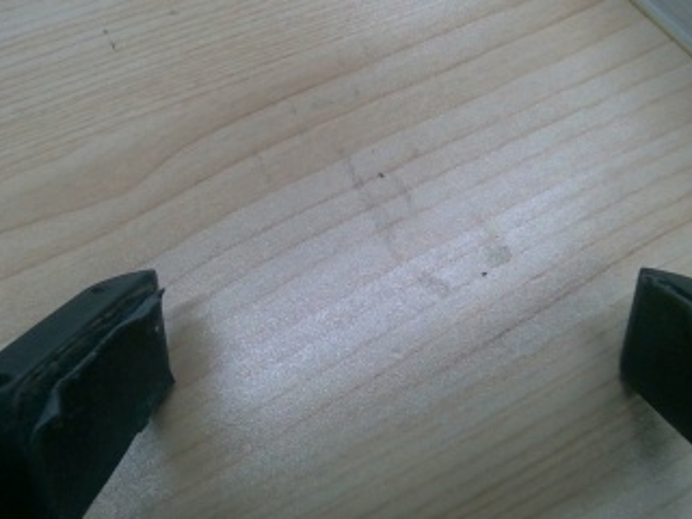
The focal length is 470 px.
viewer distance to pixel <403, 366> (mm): 98
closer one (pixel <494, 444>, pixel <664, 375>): pixel <664, 375>
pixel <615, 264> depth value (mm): 105
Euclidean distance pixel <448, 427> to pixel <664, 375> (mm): 39
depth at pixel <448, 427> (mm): 94
